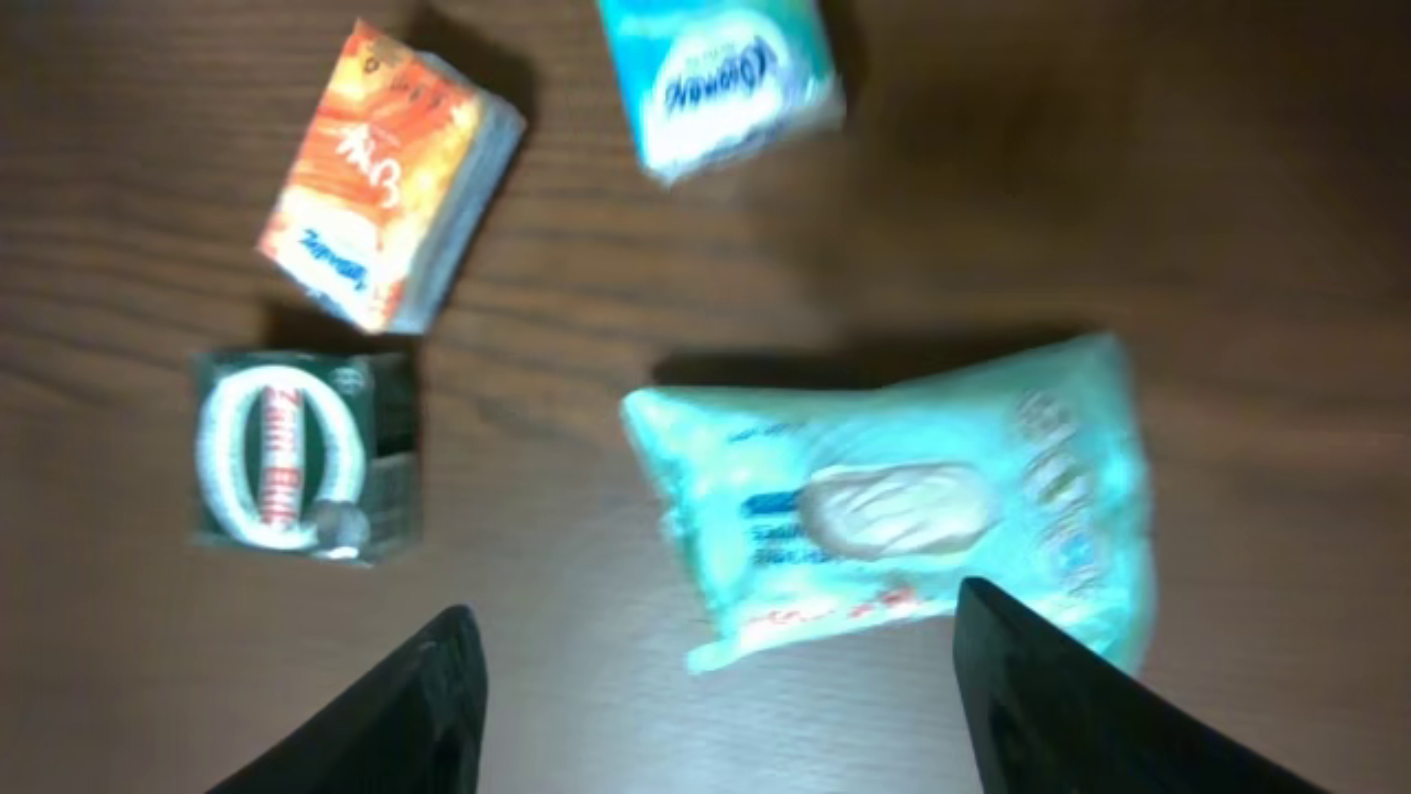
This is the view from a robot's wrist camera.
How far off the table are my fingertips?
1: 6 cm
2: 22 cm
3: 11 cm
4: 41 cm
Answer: 3
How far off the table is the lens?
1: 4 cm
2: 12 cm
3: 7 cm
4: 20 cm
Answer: 4
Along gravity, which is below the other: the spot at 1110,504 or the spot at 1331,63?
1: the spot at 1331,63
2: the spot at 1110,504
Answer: 1
